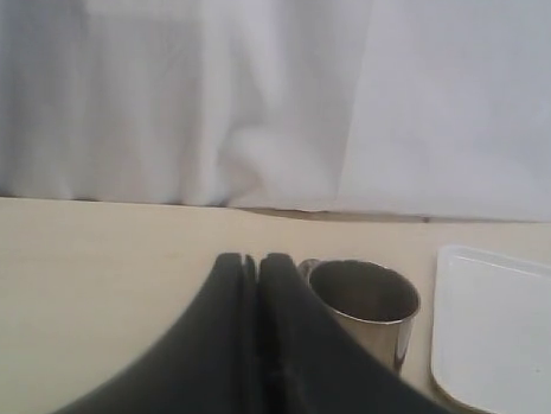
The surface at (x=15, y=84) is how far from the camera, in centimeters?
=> 61.9 centimeters
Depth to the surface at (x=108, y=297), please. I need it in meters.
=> 0.522 meters
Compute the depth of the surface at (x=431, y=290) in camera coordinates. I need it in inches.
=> 23.4 inches
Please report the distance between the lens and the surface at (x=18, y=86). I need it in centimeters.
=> 61.9 centimeters
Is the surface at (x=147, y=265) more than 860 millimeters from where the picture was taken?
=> No
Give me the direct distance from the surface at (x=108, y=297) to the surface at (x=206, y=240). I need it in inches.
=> 5.6 inches
